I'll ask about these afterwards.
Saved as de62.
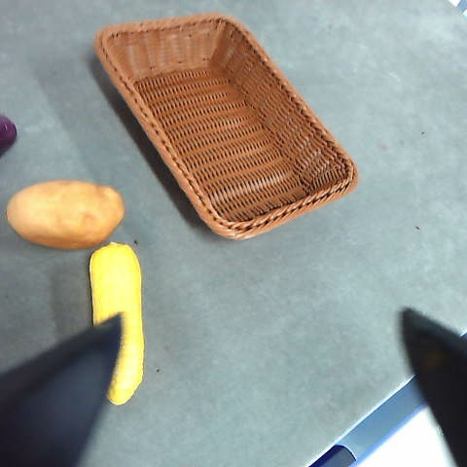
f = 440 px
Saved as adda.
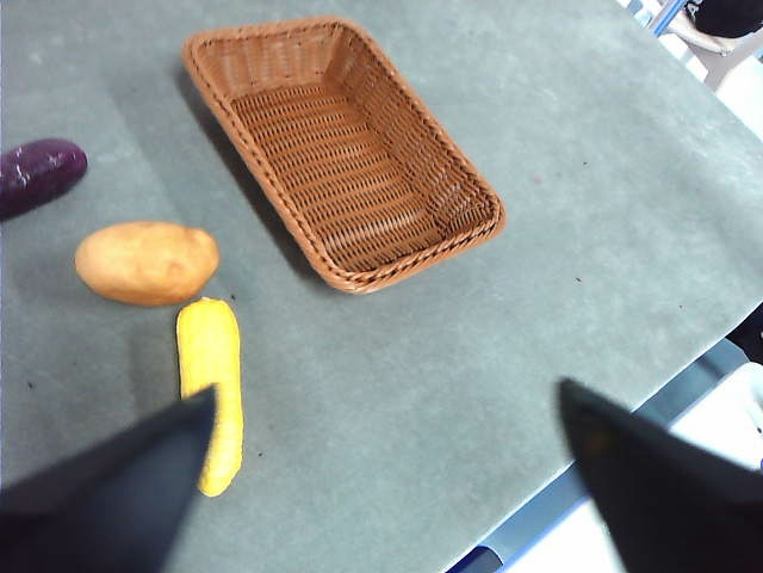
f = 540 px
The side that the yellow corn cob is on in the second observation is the left.
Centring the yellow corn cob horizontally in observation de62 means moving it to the right.
